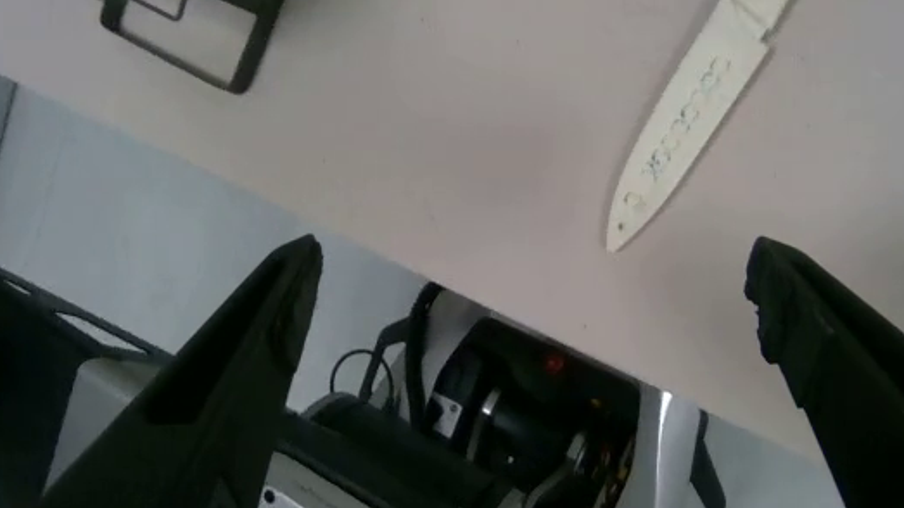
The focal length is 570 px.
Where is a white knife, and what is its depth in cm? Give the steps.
Location: (726, 54)
Endpoints: (670, 78), (726, 113)
Span in the image = √((726 - 670)² + (113 - 78)²) = 66 px
True span ≈ 2.7 cm
Distance from the camera = focal length · true span / span in the image = 570 · 2.7 / 66 = 23.3 cm
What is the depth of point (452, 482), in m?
0.39
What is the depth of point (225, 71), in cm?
31.5
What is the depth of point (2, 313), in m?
0.38
